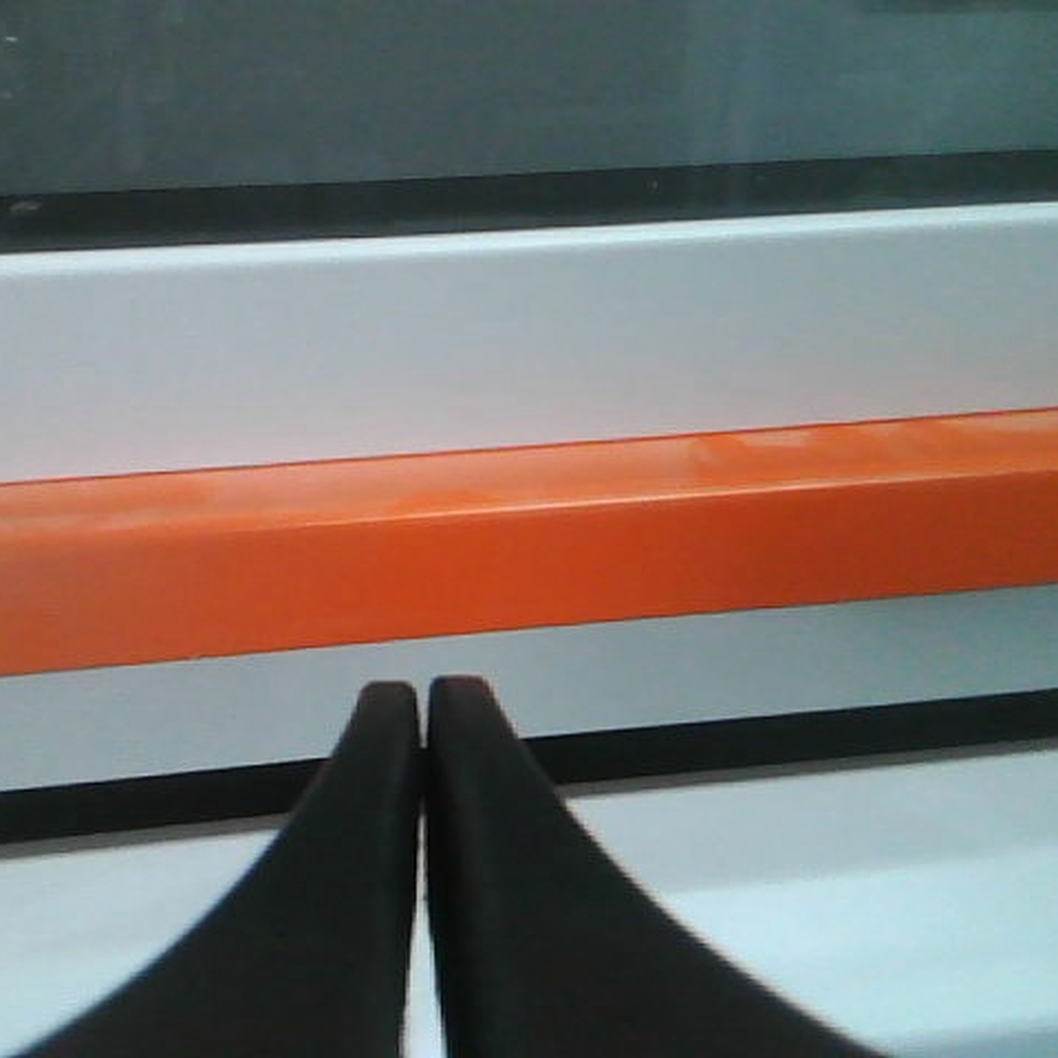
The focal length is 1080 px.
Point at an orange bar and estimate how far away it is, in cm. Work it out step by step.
Location: (450, 554)
Opposite edges: (440, 456), (453, 634)
Apparent size = √((453 - 440)² + (634 - 456)²) = 178 px
Real size ≈ 3.0 cm
Distance from the camera = focal length · real size / apparent size = 1080 · 3.0 / 178 = 18.2 cm
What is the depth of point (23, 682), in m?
0.19
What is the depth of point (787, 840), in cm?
20.4
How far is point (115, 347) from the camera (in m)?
0.17
